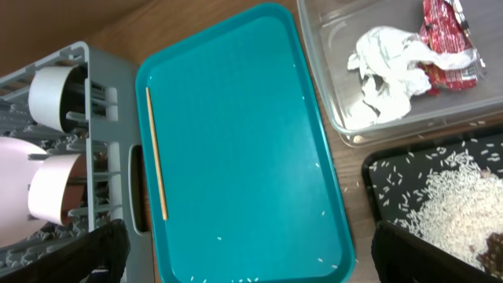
Question: Is the gripper more to the left than the black tray at <488, 136> is?
Answer: Yes.

Question: I need to point straight at the red wrapper. How much left/right, how much up/down?
Answer: 21.1cm right, 6.4cm up.

Question: how far is the teal tray at <254, 227> off the gripper centerline, left or right?
Answer: 0.6cm right.

Question: Tell me the along-axis distance from the gripper's tips to the black tray at <488, 136>.
Answer: About 18.5cm.

